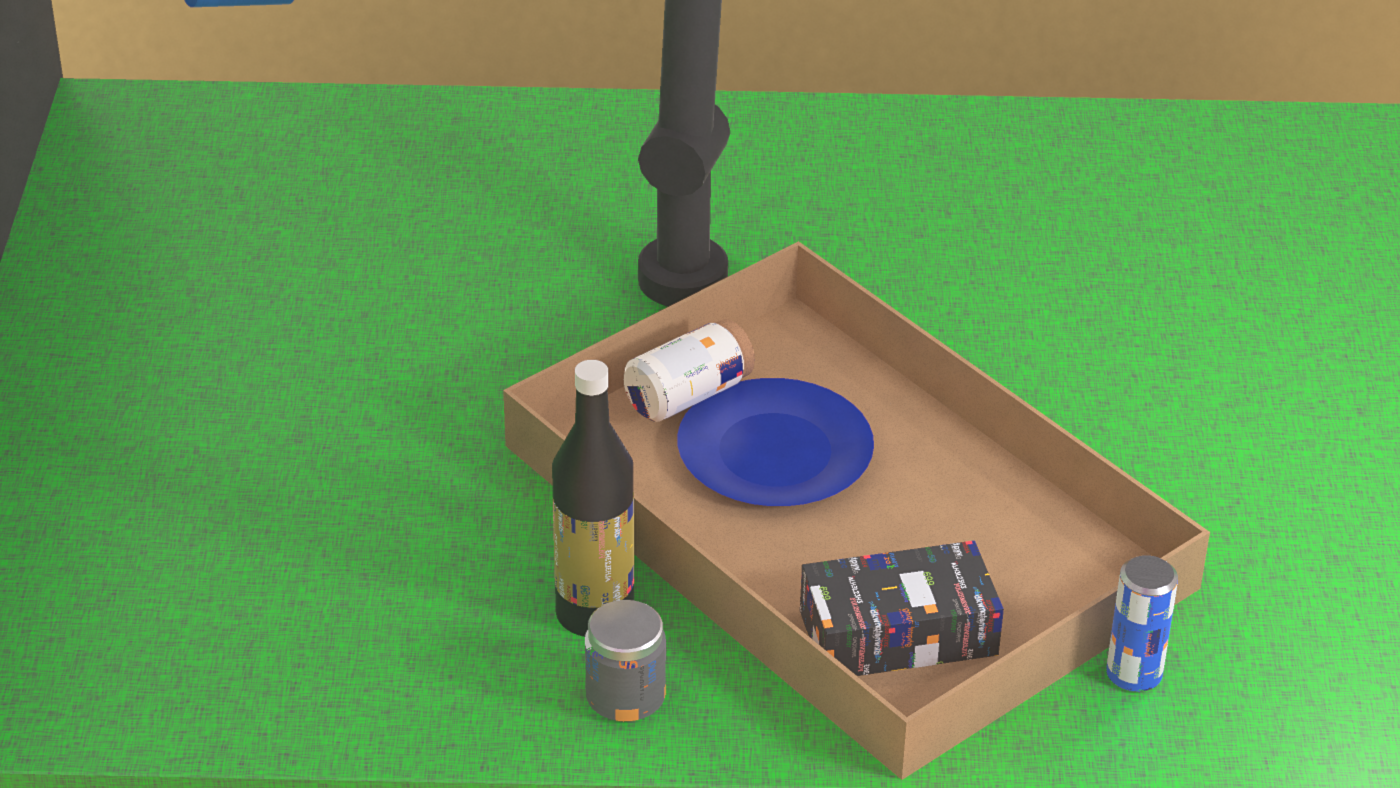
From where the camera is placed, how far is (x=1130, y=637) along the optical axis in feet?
8.928

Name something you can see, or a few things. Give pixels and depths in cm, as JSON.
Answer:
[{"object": "plate", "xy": [776, 442], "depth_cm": 302.7}, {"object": "bottle", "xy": [592, 507], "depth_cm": 270.6}]

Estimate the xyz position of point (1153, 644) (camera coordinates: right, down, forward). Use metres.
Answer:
(0.421, 0.233, 2.724)

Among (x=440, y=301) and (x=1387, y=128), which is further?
(x=1387, y=128)

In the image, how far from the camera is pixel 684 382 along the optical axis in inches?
118.04

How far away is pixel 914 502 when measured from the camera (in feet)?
9.726

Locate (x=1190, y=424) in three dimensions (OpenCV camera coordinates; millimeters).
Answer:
(513, 32, 3068)

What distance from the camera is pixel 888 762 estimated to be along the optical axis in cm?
268.4

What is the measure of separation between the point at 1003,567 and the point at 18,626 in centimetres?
95.8

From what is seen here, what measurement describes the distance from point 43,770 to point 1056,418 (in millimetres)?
1098

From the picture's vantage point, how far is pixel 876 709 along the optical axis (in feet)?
8.732

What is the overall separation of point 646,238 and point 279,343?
43.7 centimetres

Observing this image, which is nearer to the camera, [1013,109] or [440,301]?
[440,301]

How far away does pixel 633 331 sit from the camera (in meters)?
3.063

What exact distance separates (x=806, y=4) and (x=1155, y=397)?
7.272 feet

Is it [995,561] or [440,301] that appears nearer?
[995,561]

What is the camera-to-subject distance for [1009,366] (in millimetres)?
3138

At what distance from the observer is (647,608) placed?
2.710 metres
